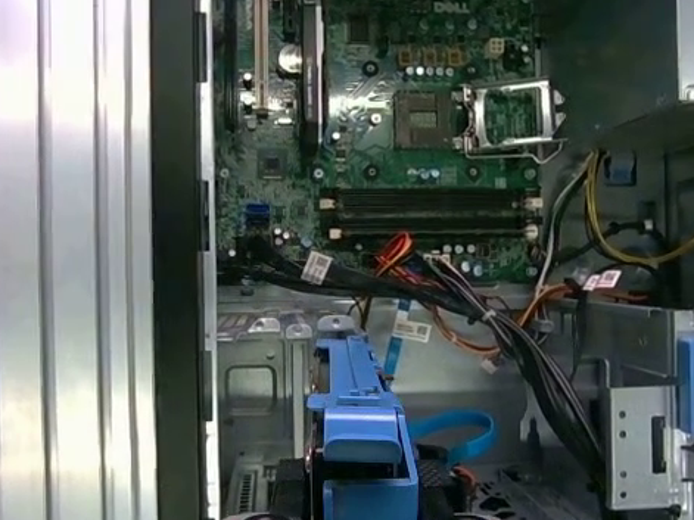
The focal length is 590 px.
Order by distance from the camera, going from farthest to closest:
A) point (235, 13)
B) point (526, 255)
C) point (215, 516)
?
point (526, 255) > point (235, 13) > point (215, 516)

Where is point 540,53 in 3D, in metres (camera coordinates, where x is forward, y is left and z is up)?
(0.443, -0.144, 0.154)

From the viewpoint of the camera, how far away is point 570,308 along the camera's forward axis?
15.23 inches

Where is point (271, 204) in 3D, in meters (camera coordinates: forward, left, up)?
(0.414, 0.054, 0.040)

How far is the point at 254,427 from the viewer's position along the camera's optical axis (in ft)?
1.390

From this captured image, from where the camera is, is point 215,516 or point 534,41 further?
point 534,41

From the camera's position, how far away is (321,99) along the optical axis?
35.1cm

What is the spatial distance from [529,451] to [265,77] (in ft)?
1.114

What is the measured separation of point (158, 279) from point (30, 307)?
0.217 m

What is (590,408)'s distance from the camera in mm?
396

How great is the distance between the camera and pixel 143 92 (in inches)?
16.57

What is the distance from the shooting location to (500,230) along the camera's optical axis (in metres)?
0.426

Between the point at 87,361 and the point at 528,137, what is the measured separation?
357mm

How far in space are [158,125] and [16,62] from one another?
238 mm

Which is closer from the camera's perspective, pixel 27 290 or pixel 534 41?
pixel 27 290

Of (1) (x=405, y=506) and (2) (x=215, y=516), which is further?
(2) (x=215, y=516)

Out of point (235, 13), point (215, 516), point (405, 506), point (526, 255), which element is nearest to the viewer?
point (405, 506)

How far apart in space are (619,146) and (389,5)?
0.631ft

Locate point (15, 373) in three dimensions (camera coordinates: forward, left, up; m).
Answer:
(0.407, 0.239, -0.082)

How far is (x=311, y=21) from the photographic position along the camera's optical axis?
0.349m

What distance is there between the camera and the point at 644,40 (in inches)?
12.94

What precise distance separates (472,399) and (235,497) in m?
0.190

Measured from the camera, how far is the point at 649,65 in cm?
32.4
